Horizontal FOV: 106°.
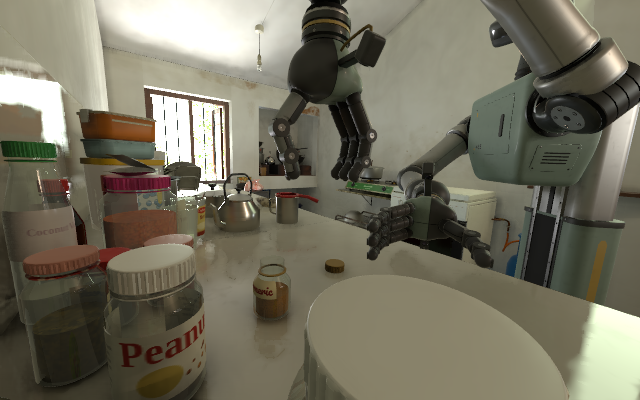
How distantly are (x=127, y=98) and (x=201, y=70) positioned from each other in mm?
775

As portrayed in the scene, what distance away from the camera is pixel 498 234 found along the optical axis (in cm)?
194.3

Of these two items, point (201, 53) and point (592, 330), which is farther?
point (201, 53)

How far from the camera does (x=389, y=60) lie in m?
2.630

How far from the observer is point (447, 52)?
215.4 cm

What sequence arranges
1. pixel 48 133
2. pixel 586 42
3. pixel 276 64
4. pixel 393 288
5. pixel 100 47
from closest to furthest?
pixel 393 288 < pixel 586 42 < pixel 48 133 < pixel 100 47 < pixel 276 64

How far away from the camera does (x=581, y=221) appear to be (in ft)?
2.081

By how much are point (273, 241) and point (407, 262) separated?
334mm

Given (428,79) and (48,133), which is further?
(428,79)

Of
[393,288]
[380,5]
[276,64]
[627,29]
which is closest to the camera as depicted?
[393,288]

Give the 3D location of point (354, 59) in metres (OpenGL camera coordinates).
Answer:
(0.035, 0.143, -0.245)

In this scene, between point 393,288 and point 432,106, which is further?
point 432,106

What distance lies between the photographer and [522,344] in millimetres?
83

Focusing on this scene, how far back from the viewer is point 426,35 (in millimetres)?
2292

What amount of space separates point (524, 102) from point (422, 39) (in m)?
2.235

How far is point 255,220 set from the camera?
731 mm

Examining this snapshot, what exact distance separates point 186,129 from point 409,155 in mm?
5160

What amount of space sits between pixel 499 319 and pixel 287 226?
2.339ft

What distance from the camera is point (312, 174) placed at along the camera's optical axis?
12.624ft

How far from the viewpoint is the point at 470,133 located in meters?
0.843

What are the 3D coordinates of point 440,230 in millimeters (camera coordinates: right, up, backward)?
(199, -50, -398)

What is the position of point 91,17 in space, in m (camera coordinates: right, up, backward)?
(-1.440, 1.150, -1.519)

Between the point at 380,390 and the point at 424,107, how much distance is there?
2.678 m
